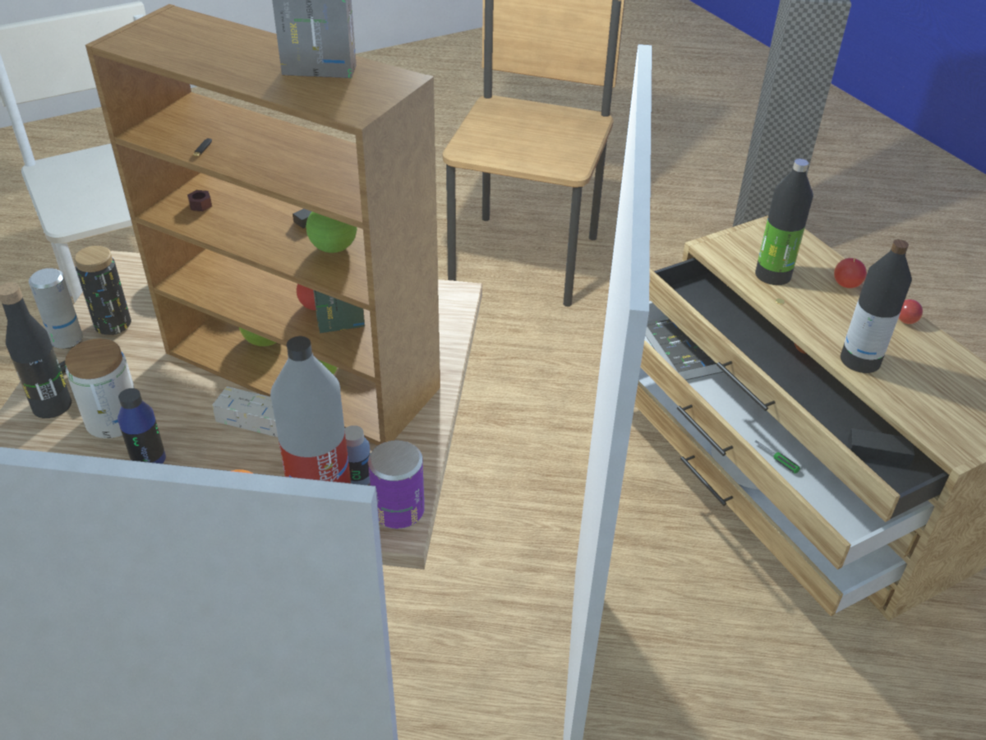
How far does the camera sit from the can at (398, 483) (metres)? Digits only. 1.36
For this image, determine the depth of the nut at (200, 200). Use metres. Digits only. 1.51
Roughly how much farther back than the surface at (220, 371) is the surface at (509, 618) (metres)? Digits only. 0.65
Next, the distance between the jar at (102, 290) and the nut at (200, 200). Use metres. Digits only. 0.28
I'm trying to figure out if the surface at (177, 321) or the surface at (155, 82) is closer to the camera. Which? surface at (155, 82)
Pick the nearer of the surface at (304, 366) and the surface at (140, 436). surface at (304, 366)
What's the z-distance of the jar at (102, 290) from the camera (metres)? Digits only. 1.66
